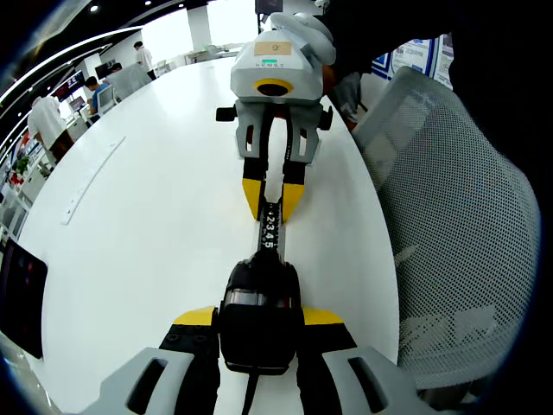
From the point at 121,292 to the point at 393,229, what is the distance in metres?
0.380

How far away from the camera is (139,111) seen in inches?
18.72

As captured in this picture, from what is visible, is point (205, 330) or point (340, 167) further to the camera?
point (340, 167)

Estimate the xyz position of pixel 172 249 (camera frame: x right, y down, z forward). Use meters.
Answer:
(-0.114, 0.038, 0.192)

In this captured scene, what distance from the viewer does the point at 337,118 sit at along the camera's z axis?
360 mm

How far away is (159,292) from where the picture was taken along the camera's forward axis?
0.536 ft

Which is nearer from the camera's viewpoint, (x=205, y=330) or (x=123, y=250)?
(x=205, y=330)

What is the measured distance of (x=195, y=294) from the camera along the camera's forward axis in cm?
16.5

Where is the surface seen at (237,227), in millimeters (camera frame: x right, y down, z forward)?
(-36, 13, 208)

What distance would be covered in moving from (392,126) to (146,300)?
43.3 centimetres

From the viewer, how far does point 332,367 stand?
47 millimetres

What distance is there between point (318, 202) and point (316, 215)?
0.066 ft

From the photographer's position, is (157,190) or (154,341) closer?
(154,341)

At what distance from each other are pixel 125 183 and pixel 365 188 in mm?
407

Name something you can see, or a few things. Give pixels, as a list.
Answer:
- mesh chair (458,243)

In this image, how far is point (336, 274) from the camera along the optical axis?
6.94 inches

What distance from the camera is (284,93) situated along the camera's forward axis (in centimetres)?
10.6

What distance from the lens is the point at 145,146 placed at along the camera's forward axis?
0.320 metres
